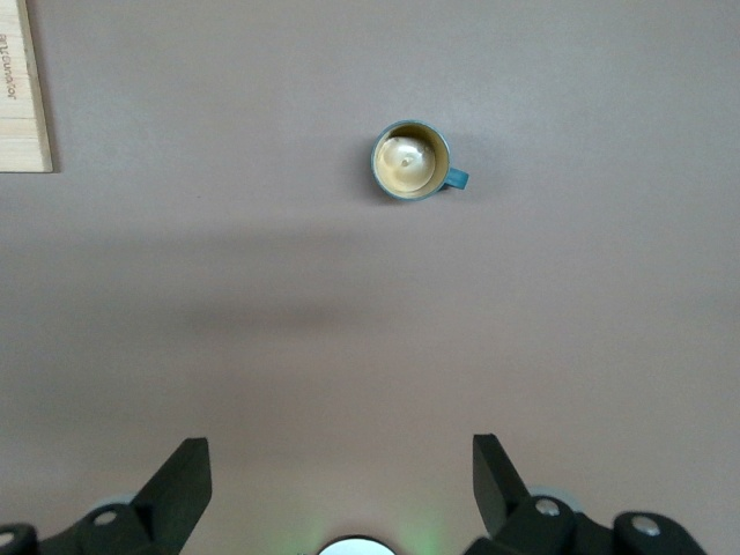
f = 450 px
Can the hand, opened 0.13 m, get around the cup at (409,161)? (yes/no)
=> yes
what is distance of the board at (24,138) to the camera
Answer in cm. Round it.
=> 54 cm
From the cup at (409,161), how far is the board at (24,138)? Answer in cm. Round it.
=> 47 cm
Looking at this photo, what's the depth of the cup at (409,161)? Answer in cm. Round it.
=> 55 cm
